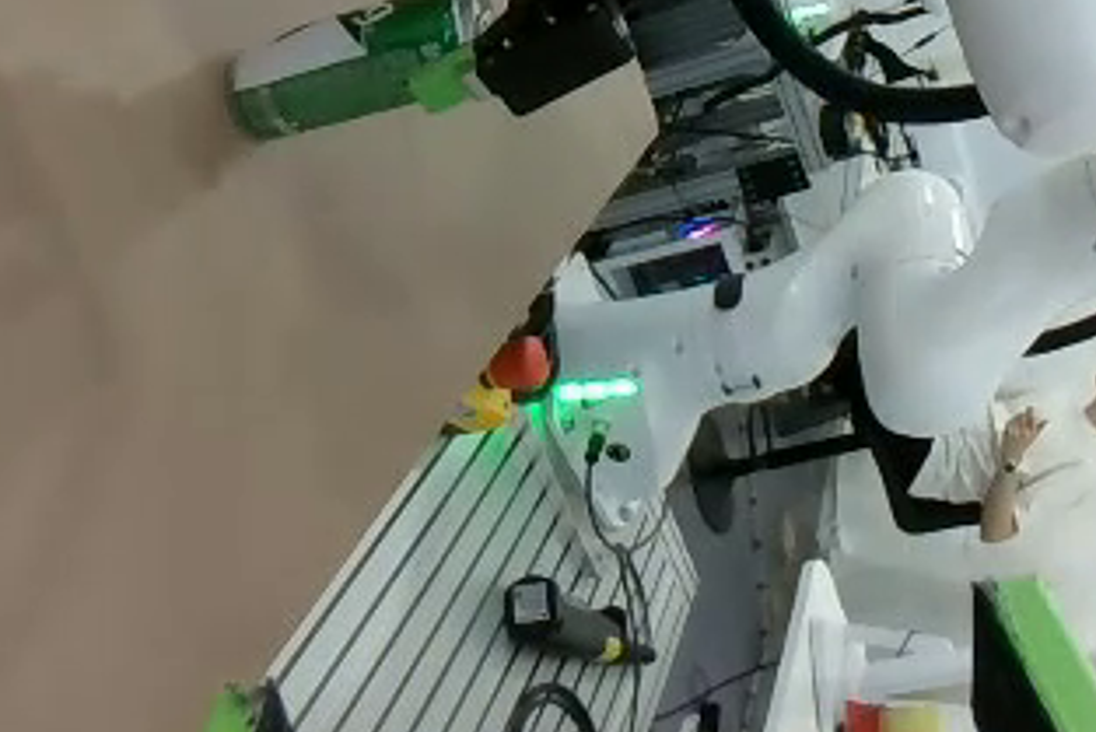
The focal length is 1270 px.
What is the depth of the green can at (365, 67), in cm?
64.7
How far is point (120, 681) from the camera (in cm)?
48.4
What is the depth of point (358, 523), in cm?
69.7
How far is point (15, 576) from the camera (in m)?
0.44
